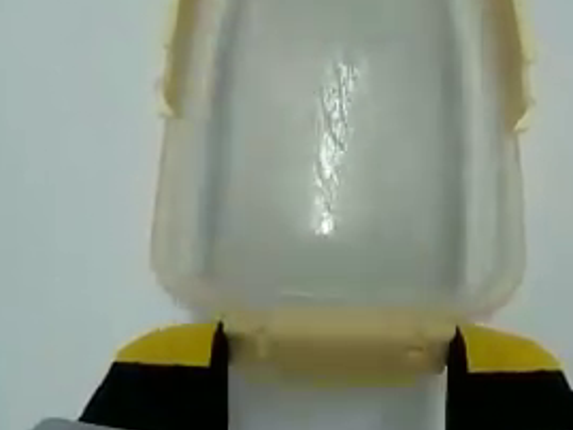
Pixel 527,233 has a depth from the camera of 17.7 centimetres.
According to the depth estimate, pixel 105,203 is 19.7 centimetres from the camera.
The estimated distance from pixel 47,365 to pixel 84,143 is 11.2 centimetres.
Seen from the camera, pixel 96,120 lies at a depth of 20.2 centimetres.
